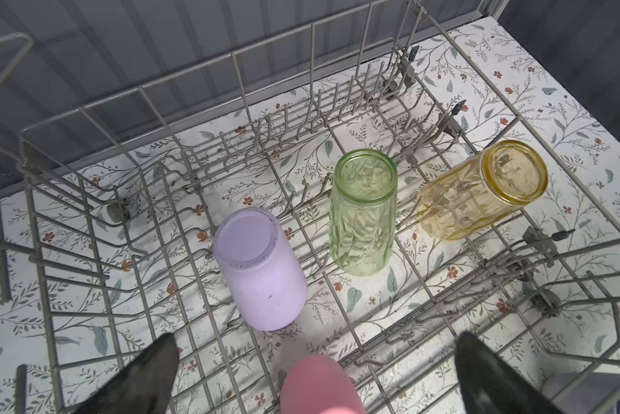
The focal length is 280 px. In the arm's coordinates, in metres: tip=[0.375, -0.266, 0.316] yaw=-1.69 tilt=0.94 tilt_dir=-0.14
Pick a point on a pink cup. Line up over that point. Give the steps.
Pink cup: at (322, 405)
Going straight down, the gripper lands at: (309, 342)
Gap right in the picture ≈ 0.009 m
Gap up in the picture ≈ -0.040 m
Picture right, in the arm's axes = (cos(yaw), sin(yaw)) = (cos(-1.69), sin(-1.69)) = (-0.119, -0.993)
Picture up, in the arm's axes = (-sin(yaw), cos(yaw)) = (0.993, -0.119)
Move = gap right × picture right + gap up × picture up = 0.009 × (-0.119, -0.993) + (-0.040) × (0.993, -0.119) = (-0.041, -0.004) m
Target = tip + move = (0.375, -0.266) + (-0.041, -0.004) = (0.334, -0.270) m
Length of the move = √((-0.041)² + (-0.004)²) = 0.041 m
Lined up to begin with (within 0.02 m)? 0.041 ≥ 0.02, so no
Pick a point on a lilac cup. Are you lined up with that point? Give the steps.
Lilac cup: at (255, 258)
Going straight down, the gripper lands at: (309, 342)
Gap right in the picture ≈ -0.046 m
Gap up in the picture ≈ 0.058 m
Picture right, in the arm's axes = (cos(yaw), sin(yaw)) = (cos(-1.69), sin(-1.69)) = (-0.119, -0.993)
Picture up, in the arm's axes = (-sin(yaw), cos(yaw)) = (0.993, -0.119)
Move = gap right × picture right + gap up × picture up = -0.046 × (-0.119, -0.993) + 0.058 × (0.993, -0.119) = (0.063, 0.039) m
Target = tip + move = (0.375, -0.266) + (0.063, 0.039) = (0.438, -0.227) m
Length of the move = √(0.063² + 0.039²) = 0.074 m
Lined up (within 0.02 m)? 0.074 ≥ 0.02, so no
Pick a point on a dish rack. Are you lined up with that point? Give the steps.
Dish rack: at (128, 264)
Going straight down, the gripper lands at: (309, 342)
Gap right in the picture ≈ -0.256 m
Gap up in the picture ≈ 0.093 m
Picture right, in the arm's axes = (cos(yaw), sin(yaw)) = (cos(-1.69), sin(-1.69)) = (-0.119, -0.993)
Picture up, in the arm's axes = (-sin(yaw), cos(yaw)) = (0.993, -0.119)
Move = gap right × picture right + gap up × picture up = -0.256 × (-0.119, -0.993) + 0.093 × (0.993, -0.119) = (0.123, 0.243) m
Target = tip + move = (0.375, -0.266) + (0.123, 0.243) = (0.498, -0.023) m
Length of the move = √(0.123² + 0.243²) = 0.272 m
Lined up (within 0.02 m)? 0.272 ≥ 0.02, so no
